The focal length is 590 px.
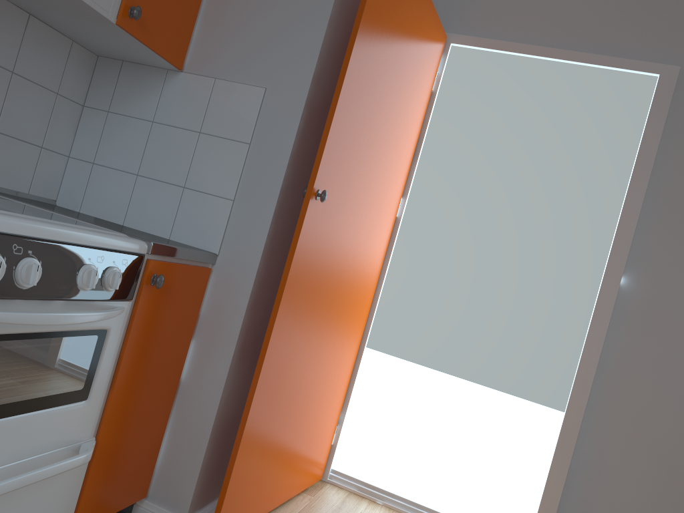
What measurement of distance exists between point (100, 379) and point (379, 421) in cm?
741

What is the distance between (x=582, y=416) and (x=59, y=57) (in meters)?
2.31

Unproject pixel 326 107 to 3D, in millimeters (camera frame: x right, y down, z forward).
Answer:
(9, -483, 2015)

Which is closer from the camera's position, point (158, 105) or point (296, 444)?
point (158, 105)

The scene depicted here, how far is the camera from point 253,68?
74.9 inches

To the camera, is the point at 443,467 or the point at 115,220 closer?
the point at 115,220

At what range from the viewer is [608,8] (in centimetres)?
247

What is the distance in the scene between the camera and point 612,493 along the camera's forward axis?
2.29 m

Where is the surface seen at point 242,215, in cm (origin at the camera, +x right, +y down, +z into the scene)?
(-26, -11, 187)

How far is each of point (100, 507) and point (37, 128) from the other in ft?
3.90

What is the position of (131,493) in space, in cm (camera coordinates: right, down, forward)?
(-57, 73, 177)

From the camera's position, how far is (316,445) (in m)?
2.40

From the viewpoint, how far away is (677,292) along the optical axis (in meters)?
2.29

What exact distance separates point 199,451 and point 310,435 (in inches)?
23.3

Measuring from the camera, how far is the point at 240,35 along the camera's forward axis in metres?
1.93

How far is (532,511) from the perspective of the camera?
6420 millimetres

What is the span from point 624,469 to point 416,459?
5112 mm

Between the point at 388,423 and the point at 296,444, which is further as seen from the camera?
the point at 388,423

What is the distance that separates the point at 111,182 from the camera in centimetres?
202

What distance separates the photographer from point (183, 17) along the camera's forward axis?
1.90m

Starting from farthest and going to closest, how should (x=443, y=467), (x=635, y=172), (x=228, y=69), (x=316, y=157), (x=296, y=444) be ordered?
(x=443, y=467) > (x=635, y=172) > (x=296, y=444) > (x=228, y=69) > (x=316, y=157)

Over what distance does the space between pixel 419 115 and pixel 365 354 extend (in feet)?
41.1

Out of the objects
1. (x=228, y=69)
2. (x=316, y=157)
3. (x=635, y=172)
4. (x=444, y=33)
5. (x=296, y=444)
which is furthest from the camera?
(x=444, y=33)
